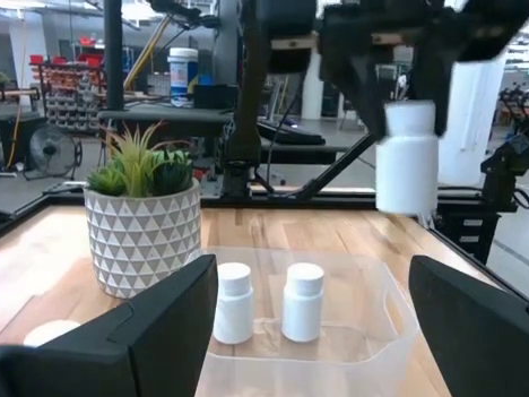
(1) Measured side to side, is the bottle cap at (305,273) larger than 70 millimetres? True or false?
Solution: false
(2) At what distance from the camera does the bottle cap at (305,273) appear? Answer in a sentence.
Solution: The z-distance from the camera to the bottle cap at (305,273) is 38.1 centimetres.
